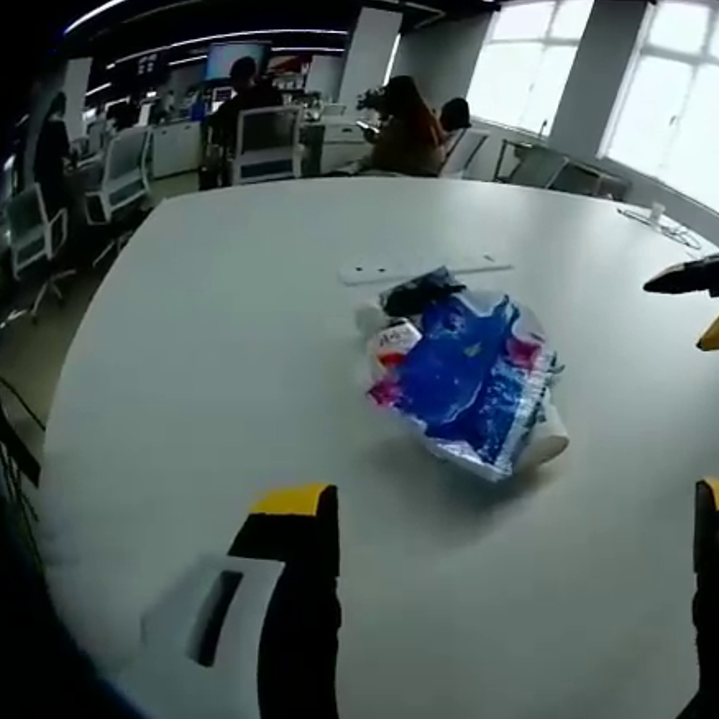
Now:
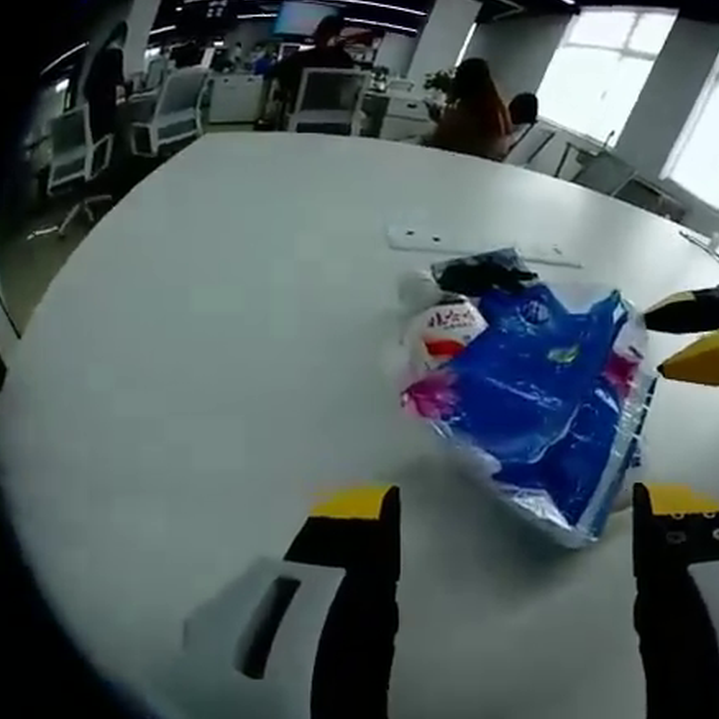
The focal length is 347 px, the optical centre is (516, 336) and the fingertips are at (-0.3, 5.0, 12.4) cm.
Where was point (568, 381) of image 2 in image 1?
[477, 368]
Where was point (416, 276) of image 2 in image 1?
[367, 306]
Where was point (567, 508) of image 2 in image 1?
[484, 454]
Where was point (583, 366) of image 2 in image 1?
[483, 356]
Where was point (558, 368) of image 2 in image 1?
[469, 360]
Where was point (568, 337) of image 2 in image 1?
[476, 336]
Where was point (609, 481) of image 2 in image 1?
[518, 434]
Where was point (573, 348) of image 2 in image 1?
[477, 344]
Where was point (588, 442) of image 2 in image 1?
[497, 408]
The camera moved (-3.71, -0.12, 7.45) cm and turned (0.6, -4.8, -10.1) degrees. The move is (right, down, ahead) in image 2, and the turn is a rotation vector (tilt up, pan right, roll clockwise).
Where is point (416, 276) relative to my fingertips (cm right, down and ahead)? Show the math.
Match in image 1: (367, 306)
Lens distortion: too large to triangulate
Depth by eye: about 25.7 cm
Right of the camera: about -7.8 cm
Down from the camera: about -4.6 cm
Offset = (right, down, depth) - fingertips = (-7.8, -4.6, 25.7) - (-0.3, 5.0, 12.4) = (-7.5, -9.6, 13.3) cm
Between the fingers? no
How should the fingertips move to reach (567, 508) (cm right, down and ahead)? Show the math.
Match in image 1: (484, 454)
Lens distortion: too large to triangulate
Depth by eye: about 13.6 cm
Right of the camera: about 2.2 cm
Down from the camera: about 7.4 cm
Offset = (right, down, depth) - fingertips = (2.2, 7.4, 13.6) - (-0.3, 5.0, 12.4) = (2.5, 2.4, 1.2) cm
Between the fingers? no
